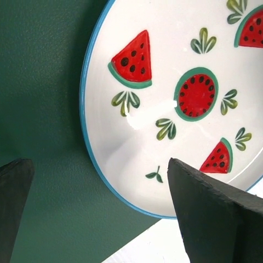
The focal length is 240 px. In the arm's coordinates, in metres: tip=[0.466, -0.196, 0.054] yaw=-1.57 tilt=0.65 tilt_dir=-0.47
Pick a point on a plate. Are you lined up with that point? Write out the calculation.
Plate: pixel (123, 148)
Where the gripper would land, going straight down: (93, 156)
Gap right in the image ≈ 0.026 m
Gap up in the image ≈ -0.001 m
Image right, in the arm's axes = (cos(yaw), sin(yaw)) = (cos(-1.57), sin(-1.57)) = (0.001, -1.000)
Image up, in the arm's axes = (-sin(yaw), cos(yaw)) = (1.000, 0.001)
Move = gap right × image right + gap up × image up = 0.026 × (0.001, -1.000) + (-0.001) × (1.000, 0.001) = (-0.001, -0.026) m
Goal = tip + move = (0.466, -0.196) + (-0.001, -0.026) = (0.465, -0.222) m
Distance to move = √((-0.001)² + (-0.026)²) = 0.026 m
Lined up (within 0.02 m)? 0.026 ≥ 0.02, so no
